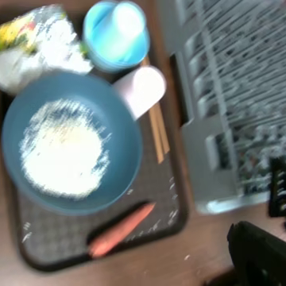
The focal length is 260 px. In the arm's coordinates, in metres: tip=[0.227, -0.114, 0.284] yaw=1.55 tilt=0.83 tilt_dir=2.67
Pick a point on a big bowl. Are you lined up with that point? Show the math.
Big bowl: at (70, 143)
Going straight down, the gripper lands at: (11, 219)
Offset right in the image ~ 0.074 m
Offset up in the image ~ 0.115 m
Image right, in the arm's axes = (cos(yaw), sin(yaw)) = (cos(1.55), sin(1.55)) = (0.021, 1.000)
Image up, in the arm's axes = (-sin(yaw), cos(yaw)) = (-1.000, 0.021)
Move = offset right * image right + offset up * image up = 0.074 * (0.021, 1.000) + 0.115 * (-1.000, 0.021) = (-0.113, 0.076) m
Goal = tip + move = (0.227, -0.114) + (-0.113, 0.076) = (0.114, -0.038) m
Length of the move = sqrt((-0.113)**2 + 0.076**2) = 0.136 m
Lined up (within 0.02 m)? 0.136 >= 0.02, so no
